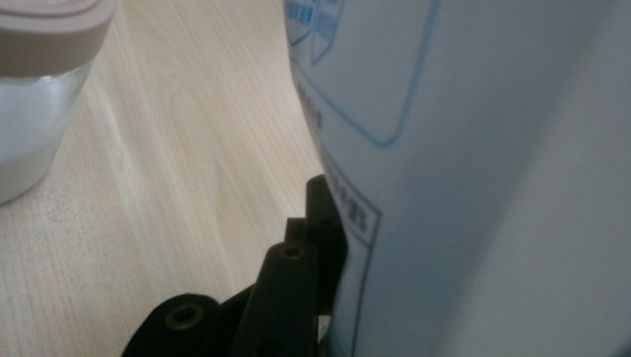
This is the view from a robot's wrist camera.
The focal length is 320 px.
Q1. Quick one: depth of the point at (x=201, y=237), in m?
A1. Approx. 0.183 m

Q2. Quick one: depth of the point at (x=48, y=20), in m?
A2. Approx. 0.080 m

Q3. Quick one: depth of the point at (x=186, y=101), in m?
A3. Approx. 0.238 m

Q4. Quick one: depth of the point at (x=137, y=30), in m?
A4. Approx. 0.248 m

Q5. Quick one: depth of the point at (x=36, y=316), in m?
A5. Approx. 0.119 m

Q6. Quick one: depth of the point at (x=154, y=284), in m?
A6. Approx. 0.152 m

